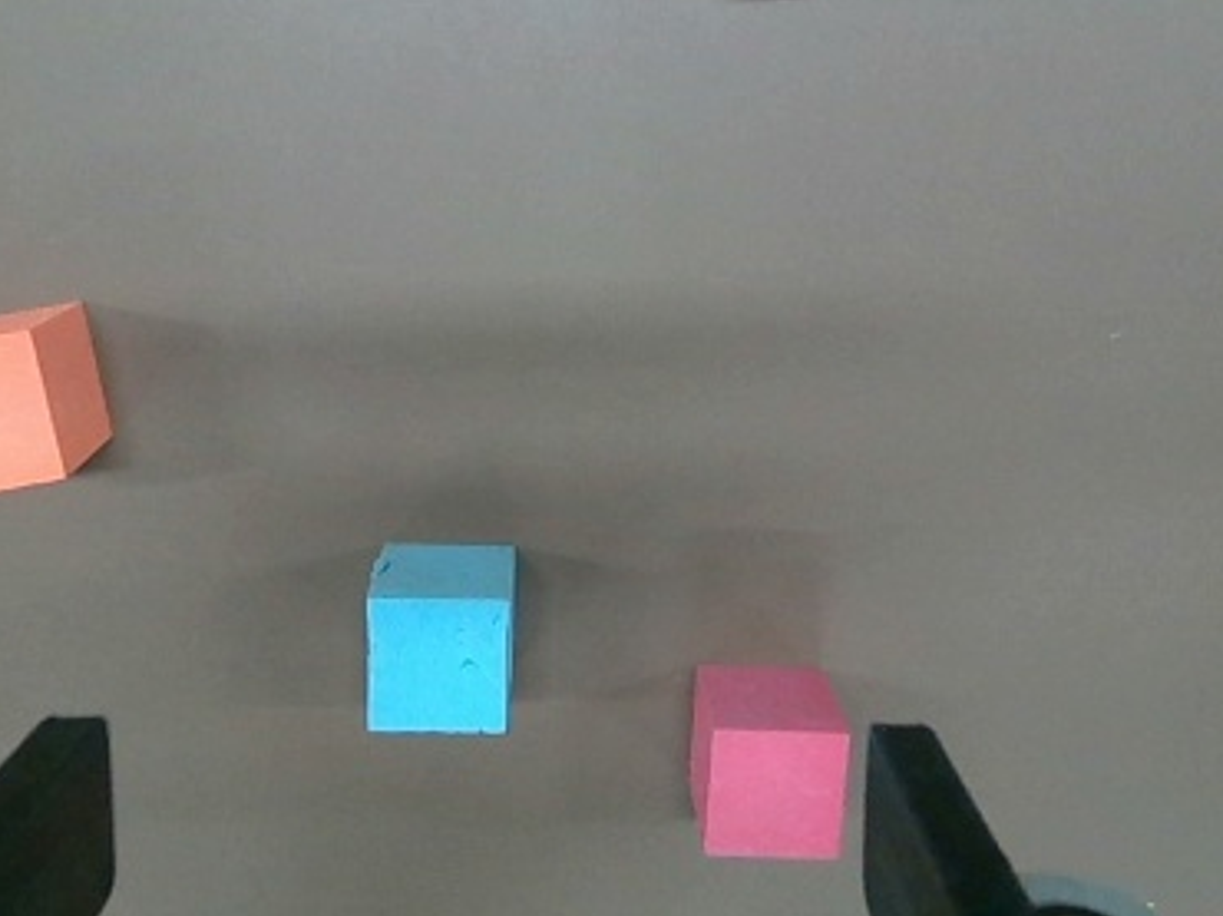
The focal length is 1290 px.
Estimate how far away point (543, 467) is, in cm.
57.3
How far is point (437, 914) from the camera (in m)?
0.607
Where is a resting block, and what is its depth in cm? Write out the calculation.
Pixel: (437, 600)
Edges: (441, 547), (441, 732)
Size in the image = 732 − 547 = 185 px
Actual size ≈ 7.8 cm
Depth = focal length × actual size / size in the image = 1290 × 7.8 / 185 = 54.4 cm
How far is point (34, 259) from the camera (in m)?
0.551
